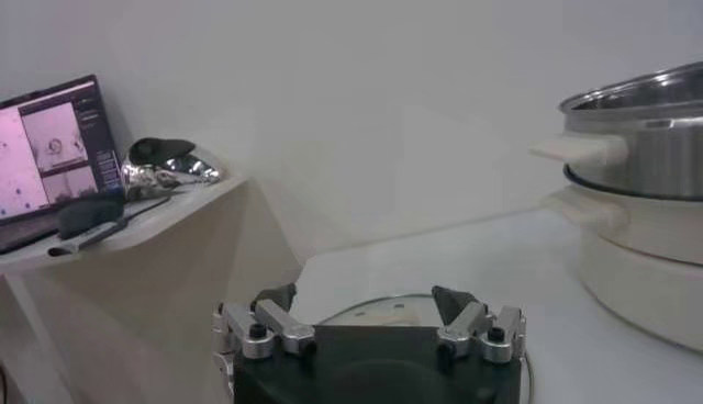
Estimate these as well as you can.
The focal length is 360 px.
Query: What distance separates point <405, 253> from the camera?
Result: About 26.5 inches
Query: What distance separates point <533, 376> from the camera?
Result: About 13.5 inches
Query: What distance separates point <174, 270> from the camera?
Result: About 33.0 inches
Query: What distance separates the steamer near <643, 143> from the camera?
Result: About 11.1 inches
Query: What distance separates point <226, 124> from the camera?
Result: About 28.5 inches
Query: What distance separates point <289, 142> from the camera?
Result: About 28.3 inches
